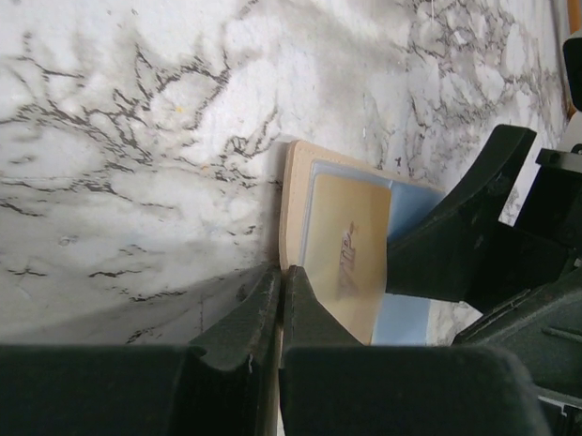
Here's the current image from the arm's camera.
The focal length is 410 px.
what depth is the spot at (492, 30) at
Options: 0.530 m | 0.305 m
0.305 m
what depth is the spot at (314, 282) at
Options: 0.164 m | 1.088 m | 0.308 m | 0.579 m
0.164 m
what depth is the spot at (242, 338) at
Options: 0.081 m | 0.160 m
0.081 m
